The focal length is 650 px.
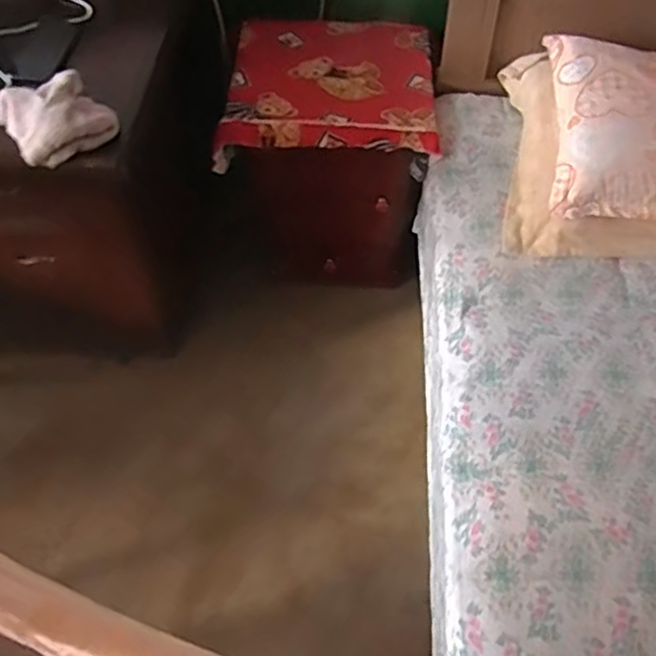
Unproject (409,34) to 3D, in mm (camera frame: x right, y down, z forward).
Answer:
(176, -632, 1392)

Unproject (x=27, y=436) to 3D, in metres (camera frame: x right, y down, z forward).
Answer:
(-0.698, 0.252, 1.522)

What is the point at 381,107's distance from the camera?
1.285 m

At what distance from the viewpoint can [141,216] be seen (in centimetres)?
133.6

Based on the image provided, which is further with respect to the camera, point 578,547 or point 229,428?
point 229,428

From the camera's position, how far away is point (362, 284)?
5.228ft

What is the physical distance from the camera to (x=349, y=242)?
60.97 inches

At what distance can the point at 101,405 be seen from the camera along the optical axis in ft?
5.016

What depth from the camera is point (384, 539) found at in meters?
1.344

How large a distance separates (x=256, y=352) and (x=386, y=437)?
375 millimetres

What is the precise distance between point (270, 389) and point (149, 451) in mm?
309

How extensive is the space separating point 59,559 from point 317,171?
98.2 centimetres

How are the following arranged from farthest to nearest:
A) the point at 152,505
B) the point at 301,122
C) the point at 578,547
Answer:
the point at 152,505 → the point at 301,122 → the point at 578,547

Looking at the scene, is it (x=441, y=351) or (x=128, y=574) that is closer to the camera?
(x=441, y=351)

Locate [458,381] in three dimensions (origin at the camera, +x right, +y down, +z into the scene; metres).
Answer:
(0.207, 0.085, 1.012)

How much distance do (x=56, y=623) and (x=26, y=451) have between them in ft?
3.988

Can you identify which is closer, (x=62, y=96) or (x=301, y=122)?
(x=62, y=96)

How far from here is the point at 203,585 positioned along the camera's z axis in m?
1.328

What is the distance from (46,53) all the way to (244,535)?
99.8cm

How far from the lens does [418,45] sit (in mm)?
1379

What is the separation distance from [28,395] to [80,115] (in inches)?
36.05

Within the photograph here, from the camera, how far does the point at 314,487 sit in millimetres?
1458

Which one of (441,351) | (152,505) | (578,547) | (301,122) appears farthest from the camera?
(152,505)
